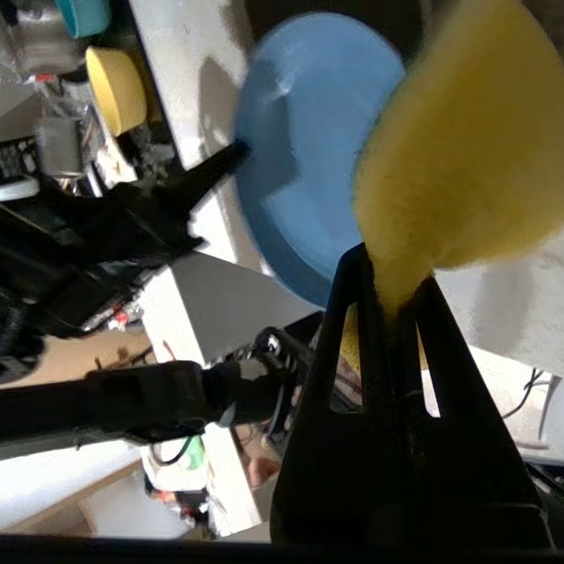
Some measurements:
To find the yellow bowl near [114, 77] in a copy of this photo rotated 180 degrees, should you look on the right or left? Right
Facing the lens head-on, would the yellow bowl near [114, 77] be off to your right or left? Right
